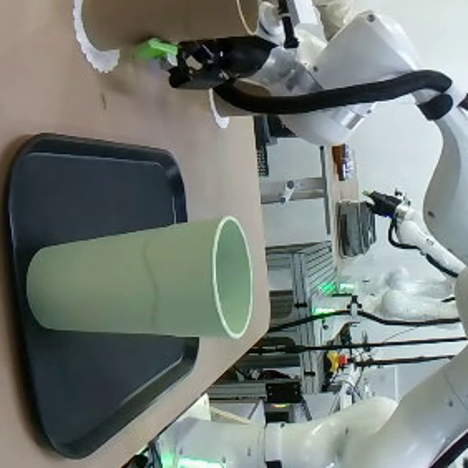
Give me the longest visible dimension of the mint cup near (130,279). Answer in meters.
About 0.177 m.
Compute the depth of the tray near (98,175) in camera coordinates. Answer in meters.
About 0.543 m.
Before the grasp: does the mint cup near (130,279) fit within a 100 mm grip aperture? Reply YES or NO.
YES.
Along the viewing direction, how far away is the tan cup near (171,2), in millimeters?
About 488 mm.
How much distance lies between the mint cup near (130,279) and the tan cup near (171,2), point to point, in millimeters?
About 258 mm.
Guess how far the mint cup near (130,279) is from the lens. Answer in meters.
About 0.395 m.
